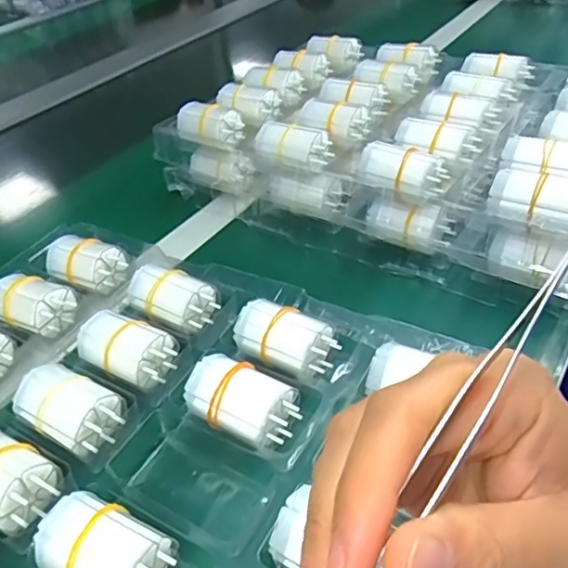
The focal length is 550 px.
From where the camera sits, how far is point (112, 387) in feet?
1.102

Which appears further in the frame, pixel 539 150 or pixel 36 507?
pixel 539 150

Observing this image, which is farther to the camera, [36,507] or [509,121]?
[509,121]

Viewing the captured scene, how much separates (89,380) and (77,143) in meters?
1.995

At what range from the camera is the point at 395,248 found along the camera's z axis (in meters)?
0.431

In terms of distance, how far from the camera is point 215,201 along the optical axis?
0.514 meters

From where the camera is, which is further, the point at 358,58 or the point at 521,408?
the point at 358,58

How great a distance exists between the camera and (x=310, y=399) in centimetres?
33.8

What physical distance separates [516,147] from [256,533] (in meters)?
0.312

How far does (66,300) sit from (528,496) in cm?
33.5

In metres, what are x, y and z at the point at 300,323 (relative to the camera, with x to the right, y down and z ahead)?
(0.010, 0.025, 0.352)

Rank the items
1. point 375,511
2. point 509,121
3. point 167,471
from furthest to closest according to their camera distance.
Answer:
point 509,121 → point 167,471 → point 375,511

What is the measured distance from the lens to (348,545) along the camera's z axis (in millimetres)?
126

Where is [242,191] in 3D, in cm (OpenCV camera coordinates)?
(-3.8, -8.4, 50.3)

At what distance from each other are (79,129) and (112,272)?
1.807 meters

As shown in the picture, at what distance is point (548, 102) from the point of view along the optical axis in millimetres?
498

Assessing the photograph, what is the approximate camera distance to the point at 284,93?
0.548 m

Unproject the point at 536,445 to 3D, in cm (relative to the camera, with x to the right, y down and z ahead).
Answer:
(6.8, 4.3, 15.0)

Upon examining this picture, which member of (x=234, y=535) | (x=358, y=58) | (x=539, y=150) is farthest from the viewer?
(x=358, y=58)

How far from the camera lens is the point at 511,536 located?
13.3 centimetres

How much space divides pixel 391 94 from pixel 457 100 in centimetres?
7.3

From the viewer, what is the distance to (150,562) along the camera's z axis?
25.0 centimetres

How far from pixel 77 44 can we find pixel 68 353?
1.142 metres
